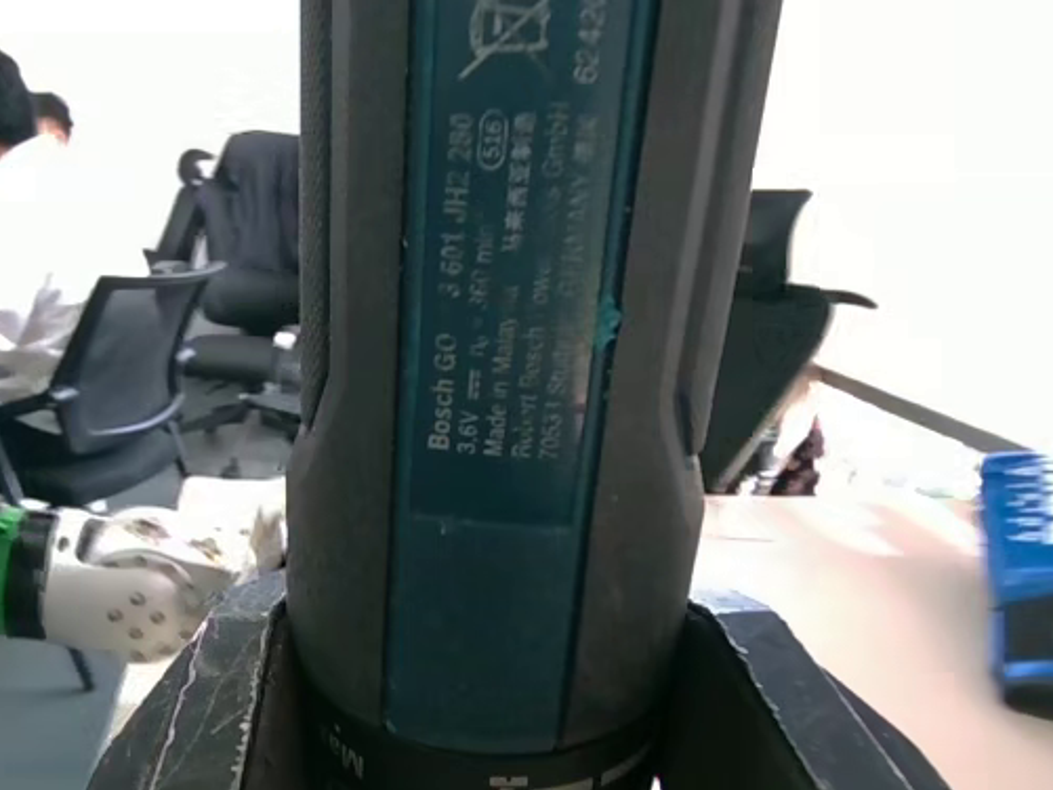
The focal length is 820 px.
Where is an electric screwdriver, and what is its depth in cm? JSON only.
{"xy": [515, 314], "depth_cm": 5.9}
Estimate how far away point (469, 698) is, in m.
0.069
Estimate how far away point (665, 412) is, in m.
0.063
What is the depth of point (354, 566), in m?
0.068
